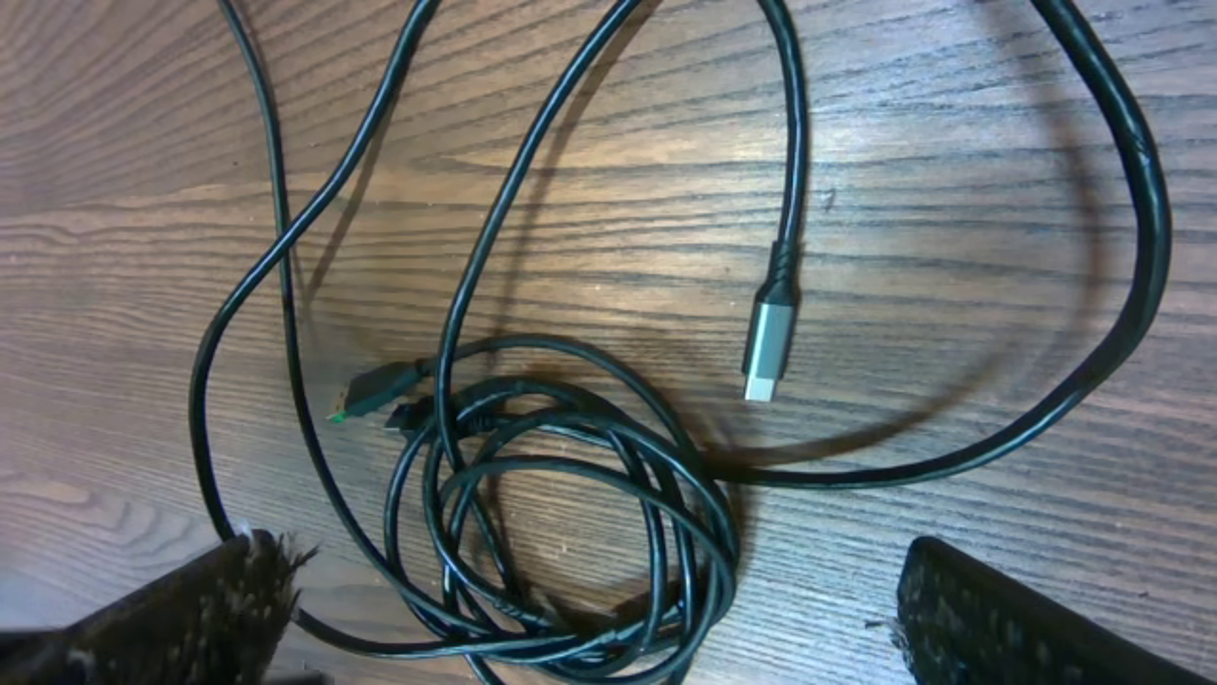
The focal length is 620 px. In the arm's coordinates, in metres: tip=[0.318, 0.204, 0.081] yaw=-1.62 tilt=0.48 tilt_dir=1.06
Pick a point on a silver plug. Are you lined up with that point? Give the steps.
Silver plug: at (765, 351)
Spot straight below the gripper: (738, 400)
Error right in the picture ≈ 0.008 m
Error up in the picture ≈ 0.017 m
Picture right, in the arm's axes = (cos(yaw), sin(yaw)) = (cos(-1.62), sin(-1.62)) = (-0.049, -0.999)
Picture up, in the arm's axes = (-sin(yaw), cos(yaw)) = (0.999, -0.049)
Move = error right × picture right + error up × picture up = 0.008 × (-0.049, -0.999) + 0.017 × (0.999, -0.049) = (0.017, -0.009) m
Goal = tip + move = (0.318, 0.204) + (0.017, -0.009) = (0.335, 0.195) m
Distance to move = √(0.017² + (-0.009)²) = 0.019 m
Lined up (within 0.02 m)? 0.019 < 0.02, so yes
